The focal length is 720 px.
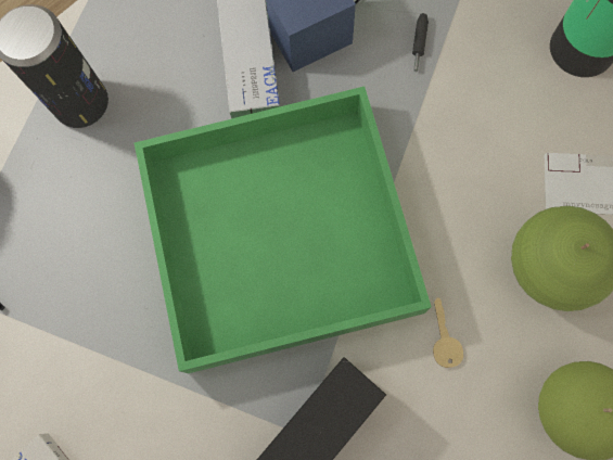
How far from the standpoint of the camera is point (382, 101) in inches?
25.89

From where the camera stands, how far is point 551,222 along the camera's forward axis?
0.557 m

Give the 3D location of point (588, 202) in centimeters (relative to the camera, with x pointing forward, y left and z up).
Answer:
(63.0, -24.6, 2.4)

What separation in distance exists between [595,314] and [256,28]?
38.2 cm

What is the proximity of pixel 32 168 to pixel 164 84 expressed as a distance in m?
0.144

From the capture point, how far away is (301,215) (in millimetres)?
631

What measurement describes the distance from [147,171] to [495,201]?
11.95 inches

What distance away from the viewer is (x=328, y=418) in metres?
0.543

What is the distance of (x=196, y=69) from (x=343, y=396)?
13.00 inches

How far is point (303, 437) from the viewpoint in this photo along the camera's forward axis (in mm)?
541

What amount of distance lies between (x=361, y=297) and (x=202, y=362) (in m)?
0.145

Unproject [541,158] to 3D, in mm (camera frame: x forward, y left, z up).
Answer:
(641, -210, 63)

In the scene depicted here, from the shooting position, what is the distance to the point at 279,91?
2.174ft

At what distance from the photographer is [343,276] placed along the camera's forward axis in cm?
61.7

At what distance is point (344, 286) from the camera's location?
2.018 ft

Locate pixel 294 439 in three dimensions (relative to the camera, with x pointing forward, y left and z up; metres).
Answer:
(0.540, 0.009, -0.156)

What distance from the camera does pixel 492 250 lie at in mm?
623
